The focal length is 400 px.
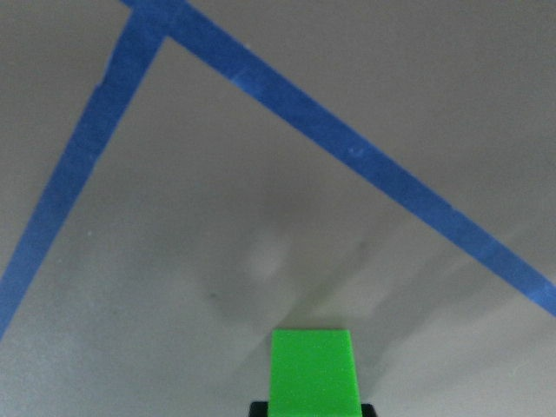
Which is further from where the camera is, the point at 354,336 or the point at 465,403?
the point at 465,403

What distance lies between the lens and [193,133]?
0.401 feet

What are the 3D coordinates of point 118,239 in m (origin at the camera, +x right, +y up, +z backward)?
(-0.058, -0.012, -0.145)

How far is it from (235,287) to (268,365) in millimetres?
47

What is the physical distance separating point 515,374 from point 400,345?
0.057m

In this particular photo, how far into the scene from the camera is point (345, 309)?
160 mm

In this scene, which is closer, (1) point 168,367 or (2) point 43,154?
(2) point 43,154

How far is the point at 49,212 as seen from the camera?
0.458 ft

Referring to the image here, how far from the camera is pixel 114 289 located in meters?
0.158

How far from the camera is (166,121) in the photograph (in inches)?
4.74

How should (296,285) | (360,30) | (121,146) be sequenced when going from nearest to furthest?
(360,30) < (121,146) < (296,285)

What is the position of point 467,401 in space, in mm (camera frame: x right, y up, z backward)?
(89, -92, -189)

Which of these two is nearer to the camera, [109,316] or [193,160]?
[193,160]

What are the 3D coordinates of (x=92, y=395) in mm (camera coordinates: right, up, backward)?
(-91, -92, -195)

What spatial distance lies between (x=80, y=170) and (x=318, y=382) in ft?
0.351

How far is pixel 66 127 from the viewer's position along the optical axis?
0.403 ft

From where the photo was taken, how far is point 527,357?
17.2 centimetres

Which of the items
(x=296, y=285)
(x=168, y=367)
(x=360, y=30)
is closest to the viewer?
(x=360, y=30)

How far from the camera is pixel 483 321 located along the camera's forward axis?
0.161 metres

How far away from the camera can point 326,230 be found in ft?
0.458

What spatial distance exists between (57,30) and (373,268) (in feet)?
0.408

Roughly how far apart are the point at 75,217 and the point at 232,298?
0.064 meters

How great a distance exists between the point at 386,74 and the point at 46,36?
9.4 cm
